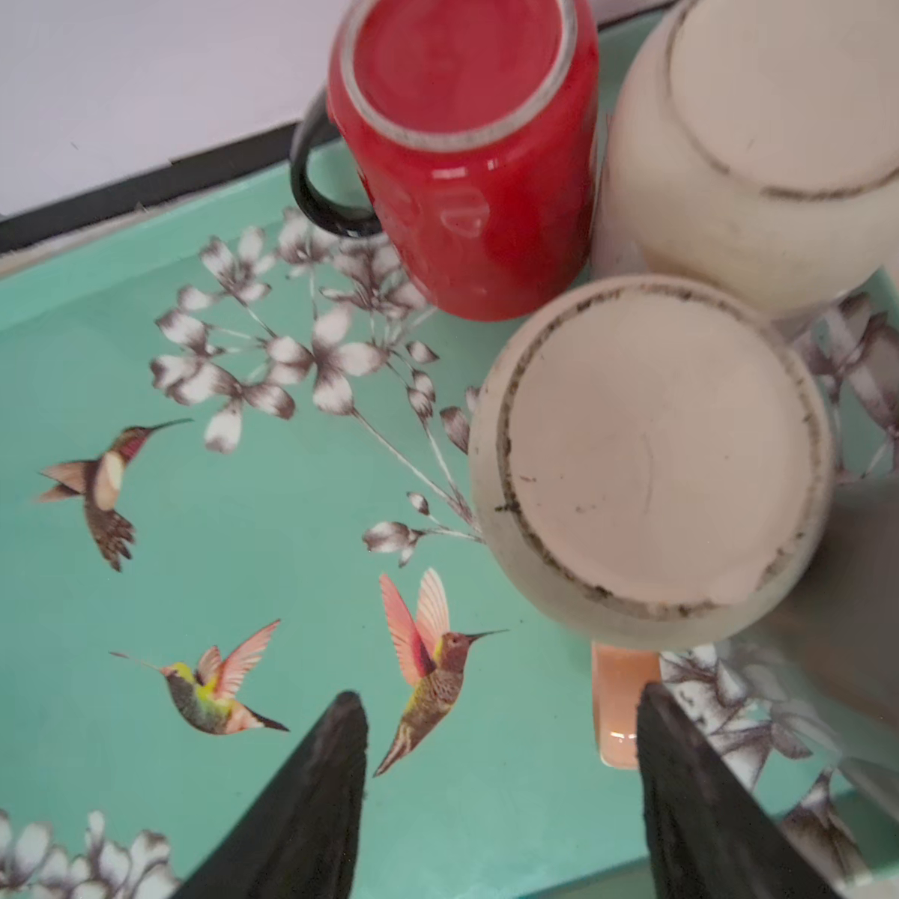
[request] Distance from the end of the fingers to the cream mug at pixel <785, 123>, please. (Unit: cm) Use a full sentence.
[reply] The Euclidean distance from the gripper fingertips to the cream mug at pixel <785, 123> is 14 cm.
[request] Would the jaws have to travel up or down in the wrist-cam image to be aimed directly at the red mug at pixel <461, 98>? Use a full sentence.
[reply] In the gripper's camera frame, the direction toward the red mug at pixel <461, 98> is up.
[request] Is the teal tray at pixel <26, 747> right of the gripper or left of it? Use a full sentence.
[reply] From the hand's current position, the teal tray at pixel <26, 747> is to the left.
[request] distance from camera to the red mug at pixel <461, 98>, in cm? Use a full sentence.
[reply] Judging by eye, the red mug at pixel <461, 98> is 14 cm from the camera.
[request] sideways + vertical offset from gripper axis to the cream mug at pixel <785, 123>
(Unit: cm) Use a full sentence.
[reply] To line the gripper up with the cream mug at pixel <785, 123> in its own frame, it should move 7 cm right and 9 cm up.
